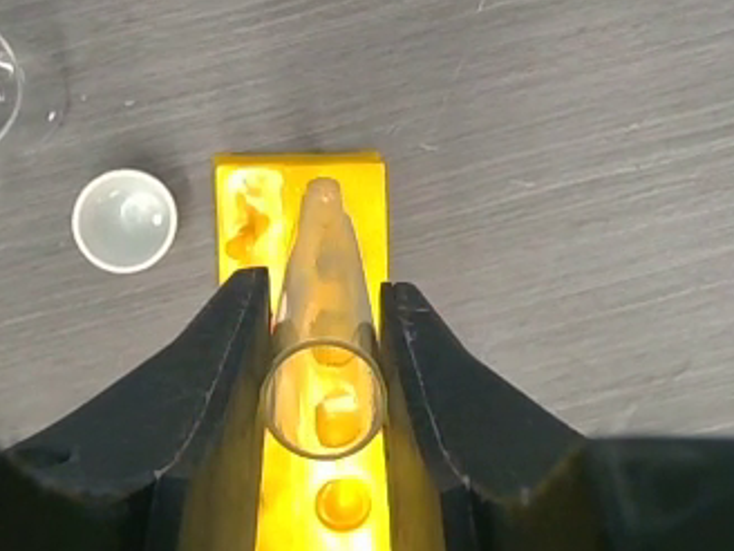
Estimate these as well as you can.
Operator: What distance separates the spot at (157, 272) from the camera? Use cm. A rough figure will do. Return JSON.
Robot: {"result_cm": 42}
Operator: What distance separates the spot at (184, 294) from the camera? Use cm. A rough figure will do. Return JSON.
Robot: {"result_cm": 42}
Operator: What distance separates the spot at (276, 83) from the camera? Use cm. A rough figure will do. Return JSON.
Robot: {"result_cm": 41}
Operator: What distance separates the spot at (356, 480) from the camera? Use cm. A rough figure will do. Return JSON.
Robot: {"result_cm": 34}
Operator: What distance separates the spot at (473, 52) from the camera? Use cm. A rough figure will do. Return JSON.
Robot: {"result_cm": 41}
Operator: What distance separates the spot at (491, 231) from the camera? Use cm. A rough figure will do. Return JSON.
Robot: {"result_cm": 42}
